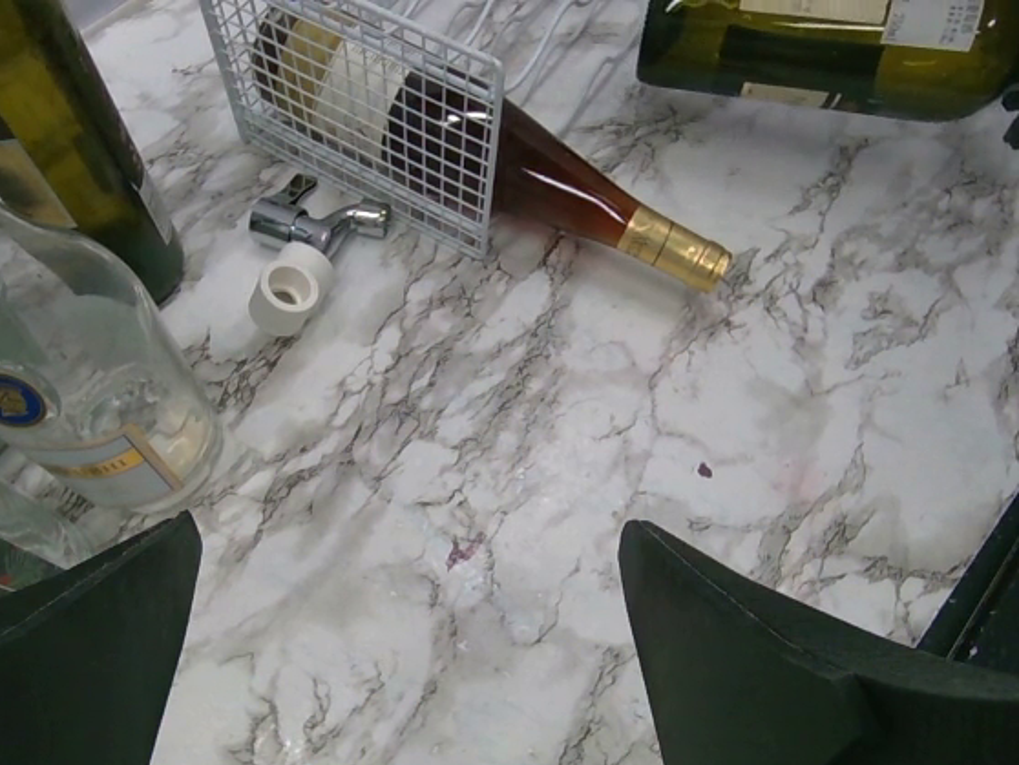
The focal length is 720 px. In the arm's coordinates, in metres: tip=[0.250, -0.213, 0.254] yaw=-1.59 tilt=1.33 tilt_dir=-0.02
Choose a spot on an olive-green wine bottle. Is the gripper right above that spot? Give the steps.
Olive-green wine bottle: at (903, 59)
Going straight down, the gripper lands at: (431, 692)
Error right in the picture ≈ 0.270 m
Error up in the picture ≈ 0.328 m
Picture right, in the arm's axes = (cos(yaw), sin(yaw)) = (cos(-1.59), sin(-1.59)) = (-0.019, -1.000)
Picture up, in the arm's axes = (-sin(yaw), cos(yaw)) = (1.000, -0.019)
Move = error right × picture right + error up × picture up = 0.270 × (-0.019, -1.000) + 0.328 × (1.000, -0.019) = (0.323, -0.276) m
Goal = tip + move = (0.250, -0.213) + (0.323, -0.276) = (0.573, -0.489) m
Distance to move = √(0.323² + (-0.276)²) = 0.425 m
Lined up (within 0.02 m)? 0.425 ≥ 0.02, so no
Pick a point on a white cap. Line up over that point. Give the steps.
White cap: at (294, 282)
Going straight down, the gripper lands at: (431, 692)
Error right in the picture ≈ -0.079 m
Error up in the picture ≈ 0.218 m
Picture right, in the arm's axes = (cos(yaw), sin(yaw)) = (cos(-1.59), sin(-1.59)) = (-0.019, -1.000)
Picture up, in the arm's axes = (-sin(yaw), cos(yaw)) = (1.000, -0.019)
Move = error right × picture right + error up × picture up = -0.079 × (-0.019, -1.000) + 0.218 × (1.000, -0.019) = (0.220, 0.075) m
Goal = tip + move = (0.250, -0.213) + (0.220, 0.075) = (0.470, -0.138) m
Distance to move = √(0.220² + 0.075²) = 0.232 m
Lined up already (within 0.02 m)? 0.232 ≥ 0.02, so no
